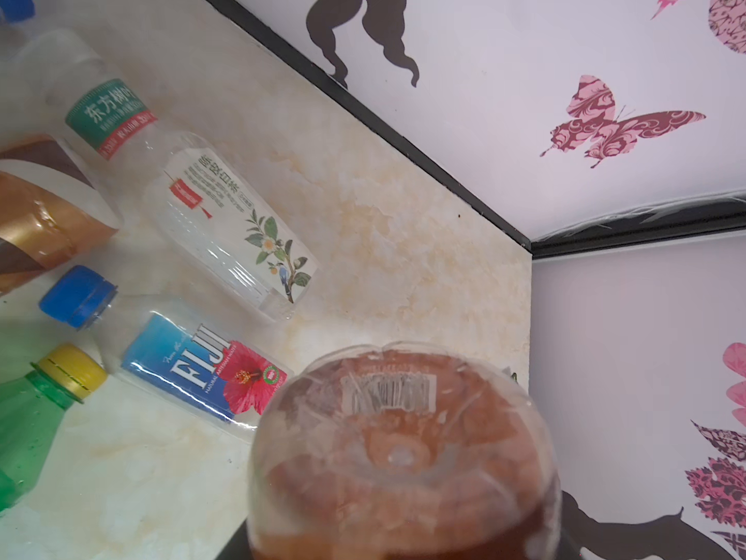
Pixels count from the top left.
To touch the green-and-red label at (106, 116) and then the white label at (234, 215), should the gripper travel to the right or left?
right
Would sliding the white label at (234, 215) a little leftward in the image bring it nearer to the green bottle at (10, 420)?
yes
